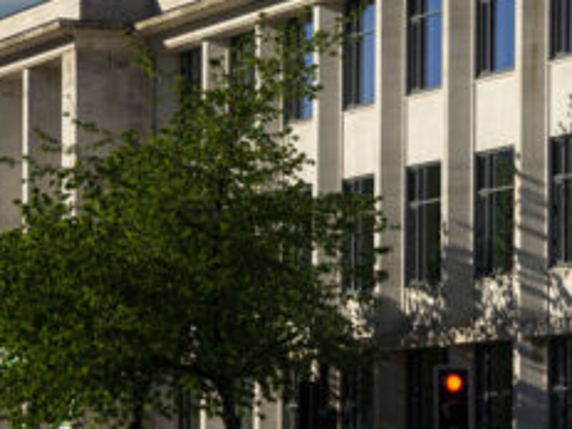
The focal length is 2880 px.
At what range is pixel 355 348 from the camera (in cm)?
5820

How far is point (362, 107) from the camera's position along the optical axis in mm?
61947

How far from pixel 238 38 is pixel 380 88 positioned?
273 inches

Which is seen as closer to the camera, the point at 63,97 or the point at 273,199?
the point at 273,199

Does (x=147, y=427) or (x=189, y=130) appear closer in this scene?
(x=189, y=130)

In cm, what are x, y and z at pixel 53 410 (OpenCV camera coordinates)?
(-453, 381, 5627)

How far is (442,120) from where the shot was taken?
58183 millimetres

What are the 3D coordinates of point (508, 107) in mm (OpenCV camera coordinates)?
(4341, -2077, 55971)

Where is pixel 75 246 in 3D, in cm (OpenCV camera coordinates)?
(-404, 62, 5555)

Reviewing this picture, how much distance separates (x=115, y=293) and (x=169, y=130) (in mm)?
3910

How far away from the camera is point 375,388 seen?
61.1 m

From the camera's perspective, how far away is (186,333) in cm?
5585

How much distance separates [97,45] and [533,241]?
2011 cm

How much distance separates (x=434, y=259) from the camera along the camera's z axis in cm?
5867

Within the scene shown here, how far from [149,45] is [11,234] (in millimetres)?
15080

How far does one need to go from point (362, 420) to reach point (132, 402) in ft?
24.1

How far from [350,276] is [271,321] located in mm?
2049

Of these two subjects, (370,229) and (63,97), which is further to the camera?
(63,97)

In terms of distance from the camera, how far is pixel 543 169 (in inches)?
2154

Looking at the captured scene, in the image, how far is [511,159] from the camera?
56.1 metres

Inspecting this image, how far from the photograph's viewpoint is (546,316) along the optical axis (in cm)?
5438
